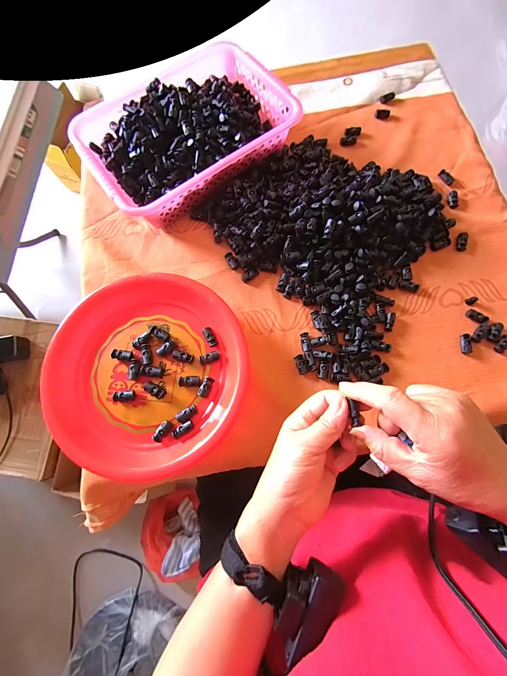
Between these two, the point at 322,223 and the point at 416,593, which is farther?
the point at 322,223

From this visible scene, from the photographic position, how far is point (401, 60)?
539 millimetres

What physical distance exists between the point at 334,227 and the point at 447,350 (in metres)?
0.232

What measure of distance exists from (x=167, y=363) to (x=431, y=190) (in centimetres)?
48.5

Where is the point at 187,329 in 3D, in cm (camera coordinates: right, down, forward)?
(-9.3, -1.2, 39.7)

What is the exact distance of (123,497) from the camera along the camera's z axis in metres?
0.399

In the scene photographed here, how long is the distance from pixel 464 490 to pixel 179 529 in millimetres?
794

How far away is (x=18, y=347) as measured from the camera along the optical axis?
0.698 meters

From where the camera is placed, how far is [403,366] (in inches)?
15.29

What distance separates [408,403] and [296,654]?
216mm

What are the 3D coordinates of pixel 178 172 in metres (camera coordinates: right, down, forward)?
(-0.110, -0.244, 0.417)

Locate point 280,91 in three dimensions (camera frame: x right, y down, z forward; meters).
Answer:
(0.041, -0.370, 0.425)

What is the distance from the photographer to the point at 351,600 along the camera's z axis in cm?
24.0

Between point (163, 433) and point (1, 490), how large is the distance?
94.5 cm

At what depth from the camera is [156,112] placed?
0.420 meters

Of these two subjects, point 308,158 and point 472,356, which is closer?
point 472,356

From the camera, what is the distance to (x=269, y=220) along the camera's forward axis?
1.358 feet

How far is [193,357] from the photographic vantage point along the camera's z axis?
1.243 feet

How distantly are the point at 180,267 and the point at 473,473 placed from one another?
0.414m

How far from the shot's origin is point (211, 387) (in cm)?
37.2

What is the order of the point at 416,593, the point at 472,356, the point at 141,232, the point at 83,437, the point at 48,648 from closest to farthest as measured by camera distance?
the point at 416,593 → the point at 83,437 → the point at 472,356 → the point at 141,232 → the point at 48,648

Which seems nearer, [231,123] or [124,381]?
[124,381]

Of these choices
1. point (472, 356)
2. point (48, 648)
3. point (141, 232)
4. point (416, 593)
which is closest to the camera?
point (416, 593)
